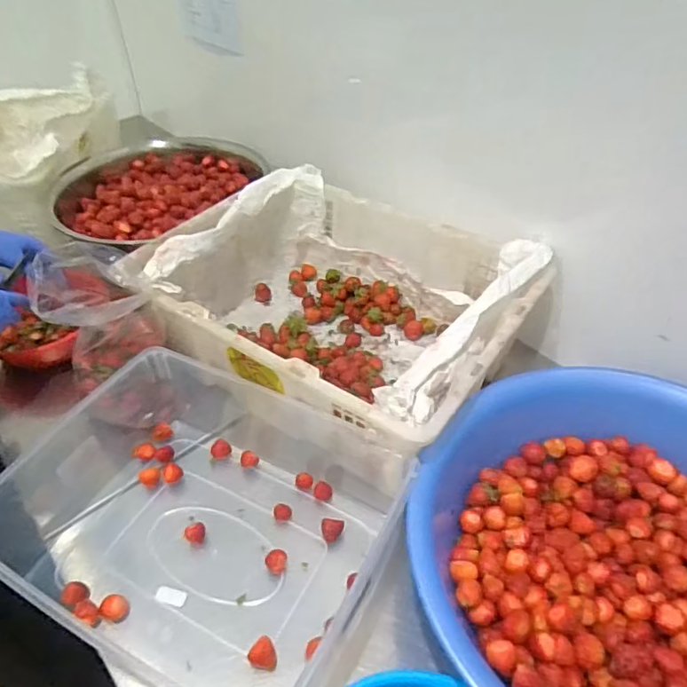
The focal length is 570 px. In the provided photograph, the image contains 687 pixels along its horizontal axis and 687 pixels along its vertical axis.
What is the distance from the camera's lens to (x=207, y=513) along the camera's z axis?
2.145ft

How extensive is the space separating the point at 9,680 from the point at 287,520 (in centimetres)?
99.8

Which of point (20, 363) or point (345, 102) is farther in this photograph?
point (345, 102)

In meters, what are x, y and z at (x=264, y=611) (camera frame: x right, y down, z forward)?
(-0.081, 0.274, 0.582)

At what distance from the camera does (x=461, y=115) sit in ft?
3.748

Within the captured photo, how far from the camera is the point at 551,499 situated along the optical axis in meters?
0.638

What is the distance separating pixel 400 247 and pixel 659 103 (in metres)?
0.476

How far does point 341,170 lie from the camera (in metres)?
1.333

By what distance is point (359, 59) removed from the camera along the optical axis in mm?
1208

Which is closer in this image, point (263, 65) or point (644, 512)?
point (644, 512)

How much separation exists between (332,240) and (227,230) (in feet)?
0.605

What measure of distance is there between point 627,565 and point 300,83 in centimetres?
113.9

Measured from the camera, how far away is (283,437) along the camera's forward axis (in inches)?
28.36

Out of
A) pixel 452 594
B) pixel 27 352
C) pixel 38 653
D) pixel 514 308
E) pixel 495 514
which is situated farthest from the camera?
pixel 38 653

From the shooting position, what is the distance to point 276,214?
913 millimetres

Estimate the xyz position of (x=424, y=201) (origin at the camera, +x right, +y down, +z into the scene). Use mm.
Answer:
(177, -308, 1236)

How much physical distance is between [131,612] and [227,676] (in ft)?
0.384

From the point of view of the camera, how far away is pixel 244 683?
53.5 cm

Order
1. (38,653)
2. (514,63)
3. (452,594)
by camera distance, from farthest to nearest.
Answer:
(38,653)
(514,63)
(452,594)

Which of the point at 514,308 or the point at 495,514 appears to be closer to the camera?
the point at 495,514

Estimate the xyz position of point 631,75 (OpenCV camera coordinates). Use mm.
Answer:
(465, -432, 918)

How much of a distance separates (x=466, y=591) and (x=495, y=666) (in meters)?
0.068

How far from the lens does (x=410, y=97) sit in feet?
3.930
